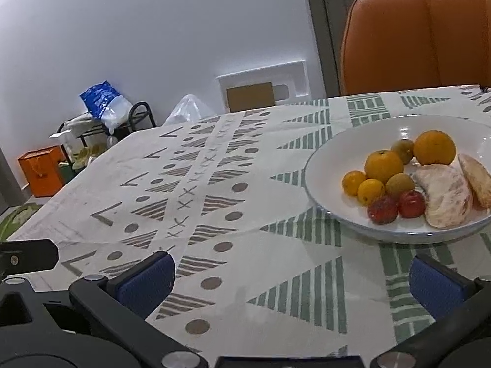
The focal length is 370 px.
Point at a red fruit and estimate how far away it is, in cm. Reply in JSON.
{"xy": [382, 212], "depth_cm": 30.0}
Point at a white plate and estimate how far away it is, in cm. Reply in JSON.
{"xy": [346, 152], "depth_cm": 39.0}
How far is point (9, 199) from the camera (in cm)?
227.0
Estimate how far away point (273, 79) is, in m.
1.82
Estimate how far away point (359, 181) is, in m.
0.34
